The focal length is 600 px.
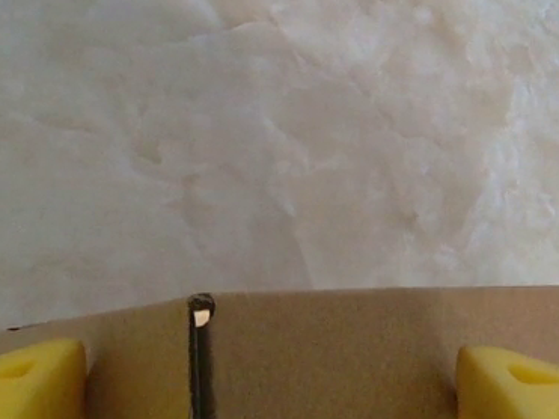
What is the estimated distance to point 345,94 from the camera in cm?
30.7

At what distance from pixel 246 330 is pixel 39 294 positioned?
5.85 inches

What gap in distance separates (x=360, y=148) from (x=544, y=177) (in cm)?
17.6

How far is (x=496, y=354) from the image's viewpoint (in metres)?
0.088

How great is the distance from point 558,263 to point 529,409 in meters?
0.369

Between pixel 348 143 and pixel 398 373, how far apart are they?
8.70 inches

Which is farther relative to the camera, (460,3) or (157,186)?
(460,3)

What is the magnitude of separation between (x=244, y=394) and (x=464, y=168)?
310 millimetres

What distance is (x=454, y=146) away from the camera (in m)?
0.357

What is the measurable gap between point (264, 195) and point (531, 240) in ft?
0.697

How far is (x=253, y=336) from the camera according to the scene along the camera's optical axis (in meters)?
0.079

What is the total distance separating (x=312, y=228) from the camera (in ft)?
0.923

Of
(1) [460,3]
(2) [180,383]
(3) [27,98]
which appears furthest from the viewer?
(1) [460,3]

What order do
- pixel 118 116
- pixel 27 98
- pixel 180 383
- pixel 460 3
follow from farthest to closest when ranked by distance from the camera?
pixel 460 3
pixel 118 116
pixel 27 98
pixel 180 383

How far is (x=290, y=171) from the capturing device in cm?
27.8

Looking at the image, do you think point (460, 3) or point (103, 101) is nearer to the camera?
point (103, 101)

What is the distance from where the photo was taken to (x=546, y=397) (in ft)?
0.249

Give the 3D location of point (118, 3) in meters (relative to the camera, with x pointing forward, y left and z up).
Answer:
(0.235, 0.066, 0.084)

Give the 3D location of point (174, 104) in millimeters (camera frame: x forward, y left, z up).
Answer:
(245, 44, 44)

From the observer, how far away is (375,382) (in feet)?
0.290

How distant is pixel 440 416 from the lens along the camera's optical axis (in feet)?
0.307

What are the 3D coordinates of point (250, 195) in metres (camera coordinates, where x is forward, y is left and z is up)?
(0.263, 0.013, 0.007)

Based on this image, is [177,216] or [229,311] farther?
[177,216]
